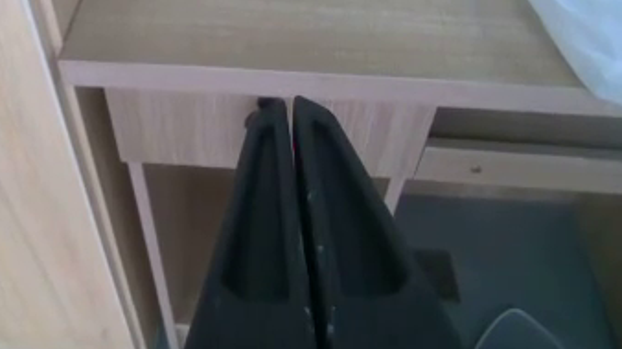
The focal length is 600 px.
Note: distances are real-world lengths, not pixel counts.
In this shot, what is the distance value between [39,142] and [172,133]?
11.6cm

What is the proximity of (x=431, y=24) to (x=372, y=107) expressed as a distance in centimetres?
8.4

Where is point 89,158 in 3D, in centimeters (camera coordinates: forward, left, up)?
(53.6, 20.1, 1.4)

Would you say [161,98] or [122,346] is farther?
[122,346]

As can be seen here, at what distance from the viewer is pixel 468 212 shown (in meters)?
1.197

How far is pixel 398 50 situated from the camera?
0.488 metres

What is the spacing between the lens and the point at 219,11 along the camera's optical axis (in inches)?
19.46

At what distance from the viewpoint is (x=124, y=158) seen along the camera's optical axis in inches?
21.41

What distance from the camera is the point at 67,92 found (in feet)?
1.547

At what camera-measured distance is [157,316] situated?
0.895m

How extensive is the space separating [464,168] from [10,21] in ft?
1.329

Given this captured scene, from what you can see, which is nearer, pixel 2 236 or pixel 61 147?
pixel 61 147

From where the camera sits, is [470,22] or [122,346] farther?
[122,346]

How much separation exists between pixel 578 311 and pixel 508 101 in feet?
2.435

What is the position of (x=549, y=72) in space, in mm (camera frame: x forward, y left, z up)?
(491, -182, 79)

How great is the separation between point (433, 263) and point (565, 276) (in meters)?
0.229

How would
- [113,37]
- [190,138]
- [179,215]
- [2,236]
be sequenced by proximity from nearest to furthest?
1. [113,37]
2. [190,138]
3. [2,236]
4. [179,215]

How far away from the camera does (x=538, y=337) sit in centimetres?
107.1

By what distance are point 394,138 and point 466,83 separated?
8.9 cm

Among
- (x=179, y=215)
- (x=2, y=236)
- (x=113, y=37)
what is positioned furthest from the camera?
(x=179, y=215)

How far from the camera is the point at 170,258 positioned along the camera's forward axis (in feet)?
2.501

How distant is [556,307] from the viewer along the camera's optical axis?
1.102 m

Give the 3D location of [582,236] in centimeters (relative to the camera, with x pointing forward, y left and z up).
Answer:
(118.6, -49.1, -11.0)
